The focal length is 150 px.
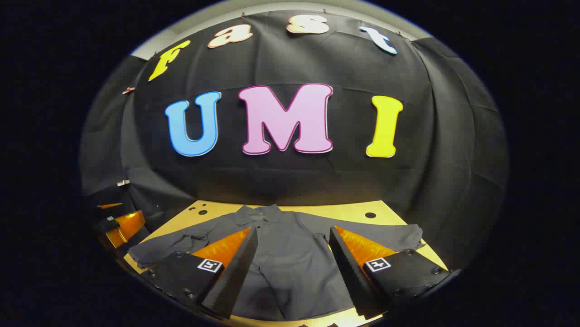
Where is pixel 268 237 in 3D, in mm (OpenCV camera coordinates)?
(-89, 308, 496)

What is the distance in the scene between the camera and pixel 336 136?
0.567 meters

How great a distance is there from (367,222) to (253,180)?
0.580 m

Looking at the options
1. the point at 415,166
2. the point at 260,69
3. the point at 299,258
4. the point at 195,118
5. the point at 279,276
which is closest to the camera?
the point at 279,276

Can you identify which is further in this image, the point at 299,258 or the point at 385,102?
the point at 385,102

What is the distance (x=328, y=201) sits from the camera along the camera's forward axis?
72.0 cm

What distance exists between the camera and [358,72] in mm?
436

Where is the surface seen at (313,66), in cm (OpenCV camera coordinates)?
(8.8, -45.1, 43.7)

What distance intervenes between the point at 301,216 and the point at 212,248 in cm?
58.9

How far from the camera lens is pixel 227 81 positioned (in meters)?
0.455

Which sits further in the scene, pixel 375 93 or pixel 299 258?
pixel 375 93

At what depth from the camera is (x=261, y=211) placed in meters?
0.689

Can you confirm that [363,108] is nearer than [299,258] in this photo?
No

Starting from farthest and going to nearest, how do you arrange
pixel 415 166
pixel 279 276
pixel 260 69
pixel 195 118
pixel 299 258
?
pixel 415 166 > pixel 195 118 > pixel 260 69 > pixel 299 258 > pixel 279 276

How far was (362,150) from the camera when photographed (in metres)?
0.590

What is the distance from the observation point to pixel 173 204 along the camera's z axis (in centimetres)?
61.0

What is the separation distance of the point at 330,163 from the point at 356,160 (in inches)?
4.90

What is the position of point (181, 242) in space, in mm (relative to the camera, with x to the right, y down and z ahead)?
(-440, 345, 381)

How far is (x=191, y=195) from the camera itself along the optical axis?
27.84 inches

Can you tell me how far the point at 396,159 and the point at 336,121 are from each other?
15.47 inches

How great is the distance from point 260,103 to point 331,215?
65.2 cm

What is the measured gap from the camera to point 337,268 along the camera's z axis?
31.6cm

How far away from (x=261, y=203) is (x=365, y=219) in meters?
0.538
